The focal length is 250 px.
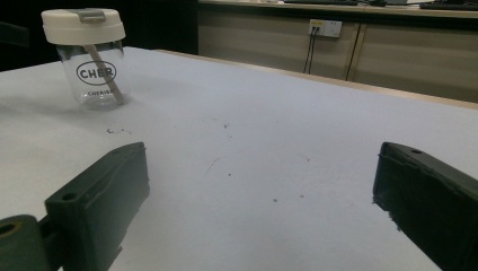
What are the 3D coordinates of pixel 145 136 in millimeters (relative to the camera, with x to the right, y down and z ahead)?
(-104, 1, 274)

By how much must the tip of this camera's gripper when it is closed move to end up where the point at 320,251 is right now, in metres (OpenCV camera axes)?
(0.044, 0.068, 0.045)

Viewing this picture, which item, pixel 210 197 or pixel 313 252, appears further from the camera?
pixel 210 197

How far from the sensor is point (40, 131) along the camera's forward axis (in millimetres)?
279

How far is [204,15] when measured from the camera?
165.1 cm

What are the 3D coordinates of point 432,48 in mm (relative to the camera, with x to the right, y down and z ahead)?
(932, -419, 1170)

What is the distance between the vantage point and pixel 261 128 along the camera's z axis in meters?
0.29

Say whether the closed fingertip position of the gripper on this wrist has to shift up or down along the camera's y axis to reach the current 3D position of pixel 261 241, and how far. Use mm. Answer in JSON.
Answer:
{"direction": "down", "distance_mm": 64}

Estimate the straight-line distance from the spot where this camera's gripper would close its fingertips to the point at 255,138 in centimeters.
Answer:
16.1

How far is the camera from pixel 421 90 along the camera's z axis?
1.26 meters

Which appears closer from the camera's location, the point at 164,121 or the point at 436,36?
the point at 164,121

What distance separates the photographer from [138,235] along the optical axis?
0.17 m

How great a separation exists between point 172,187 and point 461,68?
1.50 m

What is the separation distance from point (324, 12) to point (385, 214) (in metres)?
1.40

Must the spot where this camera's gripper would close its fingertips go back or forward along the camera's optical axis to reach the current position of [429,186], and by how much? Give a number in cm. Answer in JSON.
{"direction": "back", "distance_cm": 4.3}

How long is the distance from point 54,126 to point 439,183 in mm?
352

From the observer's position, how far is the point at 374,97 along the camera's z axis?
1.222 feet

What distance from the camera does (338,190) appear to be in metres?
0.20

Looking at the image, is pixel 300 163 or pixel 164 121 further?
pixel 164 121

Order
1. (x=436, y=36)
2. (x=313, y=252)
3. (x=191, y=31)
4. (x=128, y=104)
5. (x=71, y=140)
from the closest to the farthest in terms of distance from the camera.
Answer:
(x=313, y=252), (x=71, y=140), (x=128, y=104), (x=436, y=36), (x=191, y=31)

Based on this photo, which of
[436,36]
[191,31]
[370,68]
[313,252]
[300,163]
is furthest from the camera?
[191,31]

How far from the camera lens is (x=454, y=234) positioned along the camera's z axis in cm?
6.3

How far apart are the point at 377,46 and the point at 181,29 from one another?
1063 mm

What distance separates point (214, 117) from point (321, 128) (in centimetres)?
13.2

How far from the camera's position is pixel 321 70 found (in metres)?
1.48

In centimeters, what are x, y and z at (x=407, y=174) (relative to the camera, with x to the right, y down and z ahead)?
(5.2, 1.2, 7.6)

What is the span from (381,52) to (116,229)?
1.52 m
